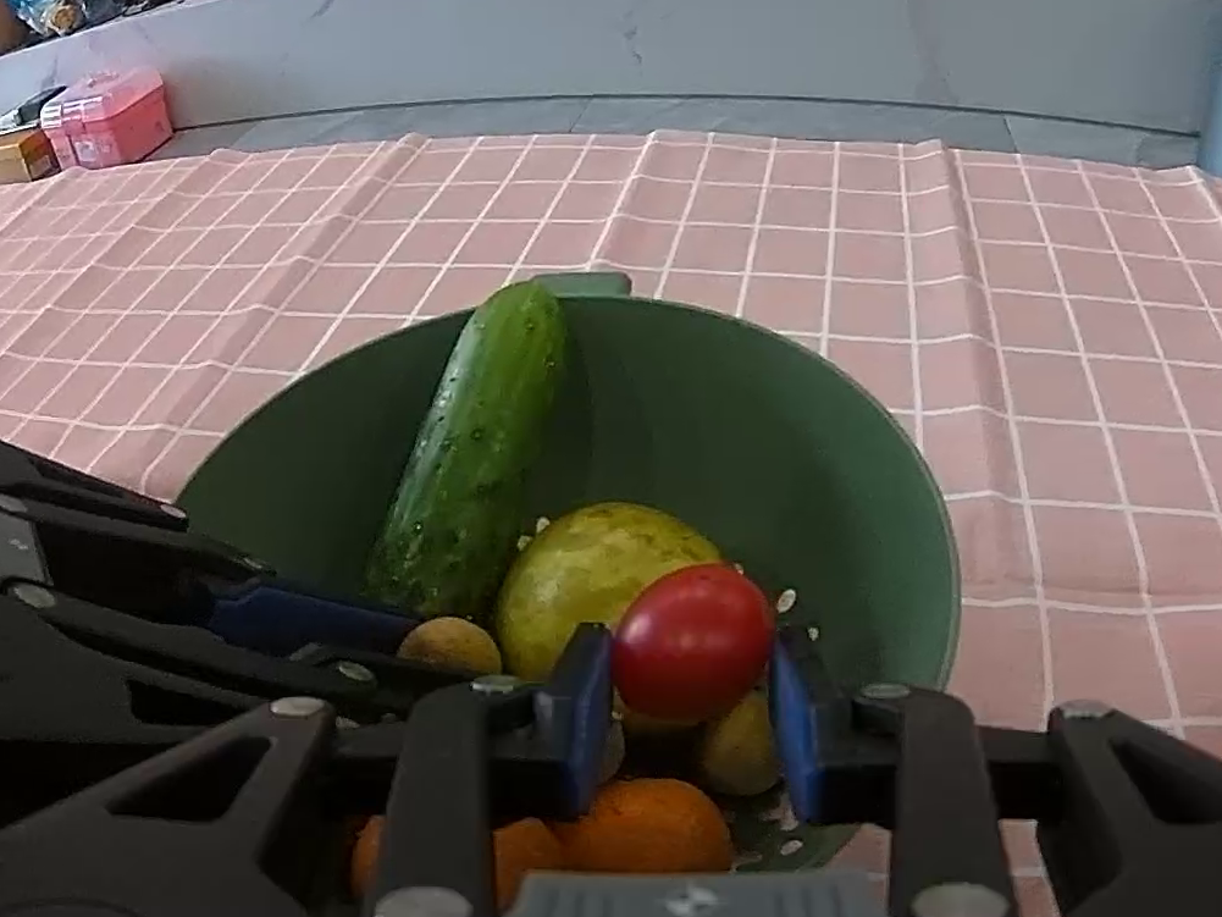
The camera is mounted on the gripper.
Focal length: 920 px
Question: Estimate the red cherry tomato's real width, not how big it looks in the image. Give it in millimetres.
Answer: around 28 mm

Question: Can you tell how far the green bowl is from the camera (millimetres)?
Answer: around 267 mm

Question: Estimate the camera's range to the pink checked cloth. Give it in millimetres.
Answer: around 335 mm

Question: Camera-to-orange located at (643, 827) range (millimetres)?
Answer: around 182 mm

